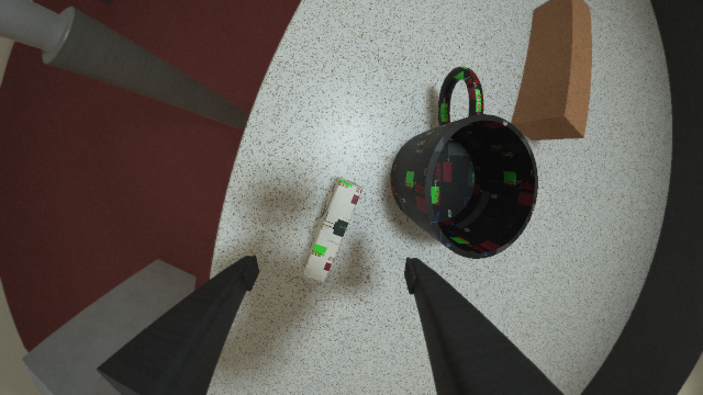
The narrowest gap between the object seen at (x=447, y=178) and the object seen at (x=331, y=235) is 3 cm.
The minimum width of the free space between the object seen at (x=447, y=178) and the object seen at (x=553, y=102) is 6 cm.
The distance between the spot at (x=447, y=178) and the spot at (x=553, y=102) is 12 cm.
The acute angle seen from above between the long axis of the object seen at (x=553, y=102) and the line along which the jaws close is 67 deg.
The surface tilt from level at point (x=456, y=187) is 0 deg.
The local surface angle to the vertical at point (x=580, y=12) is 90 deg.
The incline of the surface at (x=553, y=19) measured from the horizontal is 90 deg.
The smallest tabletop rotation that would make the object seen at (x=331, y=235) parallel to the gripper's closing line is 68 deg.
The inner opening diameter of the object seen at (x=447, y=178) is 8 cm.
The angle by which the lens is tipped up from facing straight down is 10 deg.
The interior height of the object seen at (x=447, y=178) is 8 cm.
